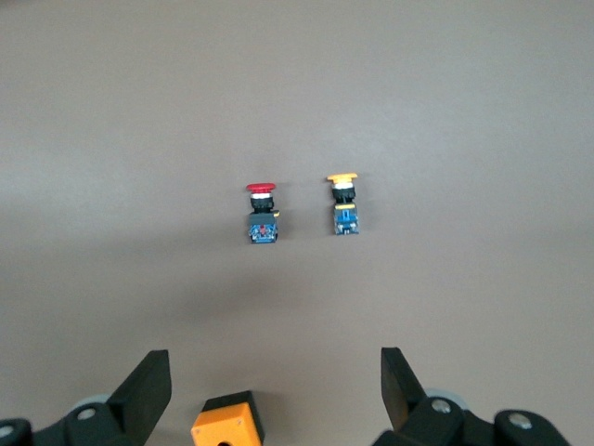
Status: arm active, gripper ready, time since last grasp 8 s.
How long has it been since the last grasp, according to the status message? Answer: It has been 8 s since the last grasp.
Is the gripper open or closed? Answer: The gripper is open, with its two jaws spread apart.
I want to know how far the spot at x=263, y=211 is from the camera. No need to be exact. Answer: 473 millimetres
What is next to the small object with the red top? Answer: A similar small object with a yellow top is next to it.
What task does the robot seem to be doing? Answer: Picking up small toy-like objects
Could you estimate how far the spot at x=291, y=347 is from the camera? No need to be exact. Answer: 515 millimetres
